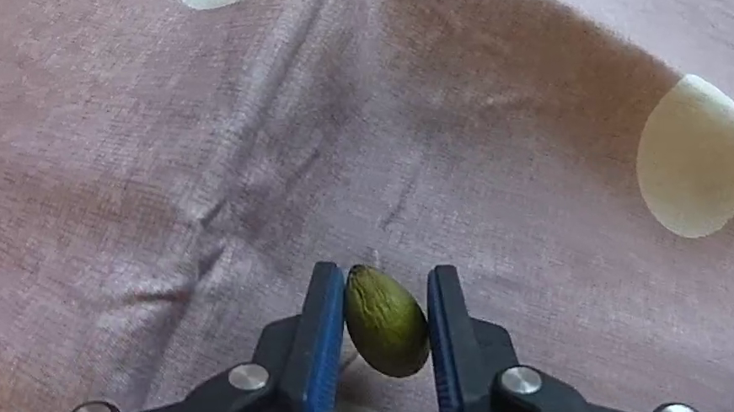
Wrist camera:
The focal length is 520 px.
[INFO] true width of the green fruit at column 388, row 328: 1.7 cm
